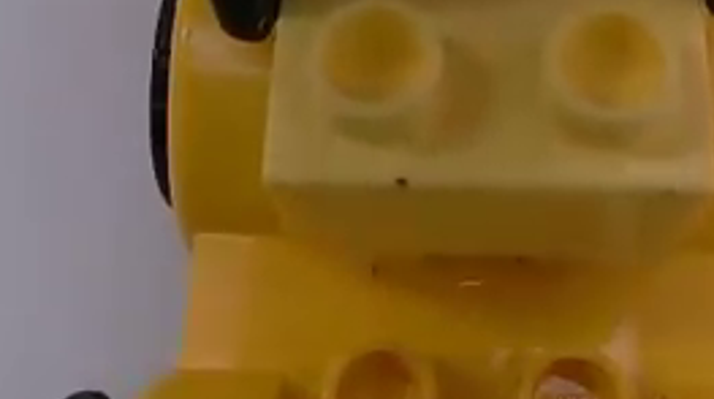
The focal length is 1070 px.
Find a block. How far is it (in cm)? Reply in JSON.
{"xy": [492, 88], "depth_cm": 7.9}
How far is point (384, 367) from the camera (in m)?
0.088
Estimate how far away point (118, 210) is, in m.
0.116
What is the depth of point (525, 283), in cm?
9.2
